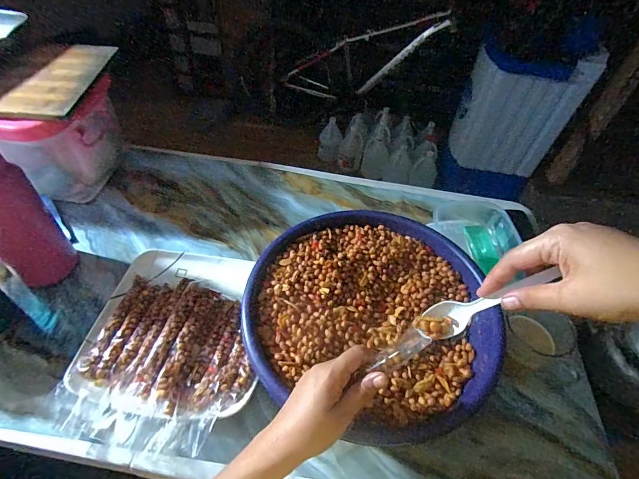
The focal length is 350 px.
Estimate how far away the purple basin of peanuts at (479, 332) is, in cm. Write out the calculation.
Endpoints: (241, 327), (503, 327)
True size ≈ 38.7 cm
Size in the image = 503 − 241 = 262 px
Distance = focal length × true size / size in the image = 350 × 38.7 / 262 = 51.7 cm
